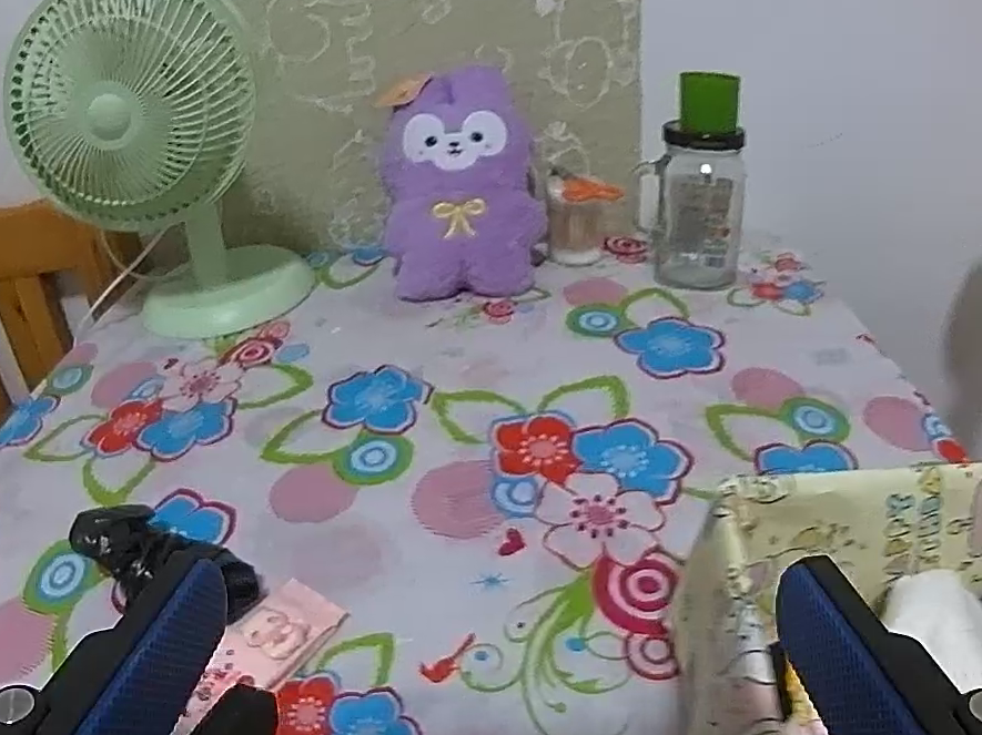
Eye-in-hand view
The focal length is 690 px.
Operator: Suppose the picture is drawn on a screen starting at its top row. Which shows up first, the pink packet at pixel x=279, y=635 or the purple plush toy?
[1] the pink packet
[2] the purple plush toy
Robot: 2
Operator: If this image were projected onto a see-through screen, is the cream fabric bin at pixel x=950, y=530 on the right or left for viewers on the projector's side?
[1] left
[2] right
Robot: 2
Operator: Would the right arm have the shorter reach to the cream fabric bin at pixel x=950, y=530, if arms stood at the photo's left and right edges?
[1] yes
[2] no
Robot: 1
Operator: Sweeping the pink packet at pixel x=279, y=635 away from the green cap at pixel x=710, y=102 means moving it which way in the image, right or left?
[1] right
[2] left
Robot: 2
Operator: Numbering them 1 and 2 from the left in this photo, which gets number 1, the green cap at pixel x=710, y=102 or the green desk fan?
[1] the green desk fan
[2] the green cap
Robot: 1
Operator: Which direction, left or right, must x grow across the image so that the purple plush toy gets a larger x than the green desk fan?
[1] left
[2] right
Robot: 2
